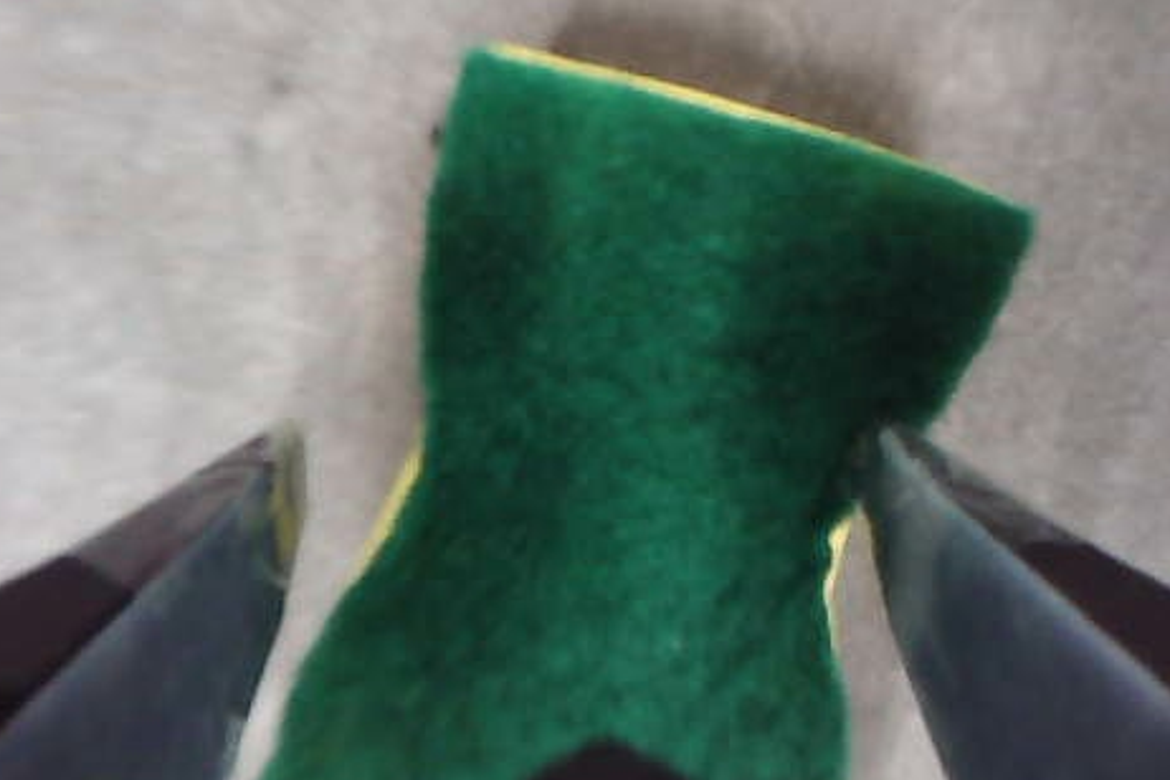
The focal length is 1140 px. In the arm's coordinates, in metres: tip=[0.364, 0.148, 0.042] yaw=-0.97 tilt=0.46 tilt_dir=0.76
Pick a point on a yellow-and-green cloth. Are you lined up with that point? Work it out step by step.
Yellow-and-green cloth: pixel (669, 439)
Spot straight below the gripper: (586, 452)
Offset right in the picture ≈ 0.009 m
Offset up in the picture ≈ 0.003 m
Picture right, in the arm's axes = (cos(yaw), sin(yaw)) = (cos(-0.97), sin(-0.97)) = (0.565, -0.825)
Picture up, in the arm's axes = (-sin(yaw), cos(yaw)) = (0.825, 0.565)
Move = offset right × picture right + offset up × picture up = 0.009 × (0.565, -0.825) + 0.003 × (0.825, 0.565) = (0.008, -0.006) m
New position = tip + move = (0.364, 0.148) + (0.008, -0.006) = (0.372, 0.142) m
Length of the move = √(0.008² + (-0.006)²) = 0.010 m
Lined up (within 0.02 m)? 0.010 < 0.02, so yes
